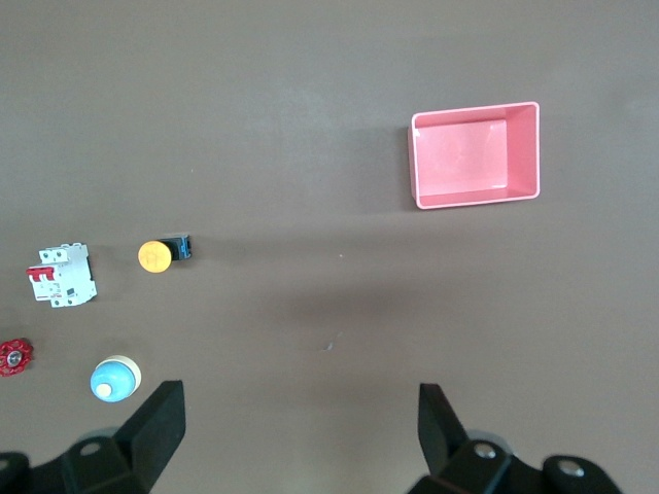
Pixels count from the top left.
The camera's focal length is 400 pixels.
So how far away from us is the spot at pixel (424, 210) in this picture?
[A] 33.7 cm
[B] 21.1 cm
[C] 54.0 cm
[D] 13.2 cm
C
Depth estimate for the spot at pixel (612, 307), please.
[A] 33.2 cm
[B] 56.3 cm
B
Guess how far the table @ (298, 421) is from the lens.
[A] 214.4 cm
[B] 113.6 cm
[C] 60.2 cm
C
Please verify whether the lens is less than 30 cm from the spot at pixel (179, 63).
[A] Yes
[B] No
B
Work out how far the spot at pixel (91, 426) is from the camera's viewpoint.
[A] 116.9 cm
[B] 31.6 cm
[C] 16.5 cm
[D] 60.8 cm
D
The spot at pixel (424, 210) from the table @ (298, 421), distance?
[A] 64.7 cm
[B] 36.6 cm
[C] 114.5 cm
B
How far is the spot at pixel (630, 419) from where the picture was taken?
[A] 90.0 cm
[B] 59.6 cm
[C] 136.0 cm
B
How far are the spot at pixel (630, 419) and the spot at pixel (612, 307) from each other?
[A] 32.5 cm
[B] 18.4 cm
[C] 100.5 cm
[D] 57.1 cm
B
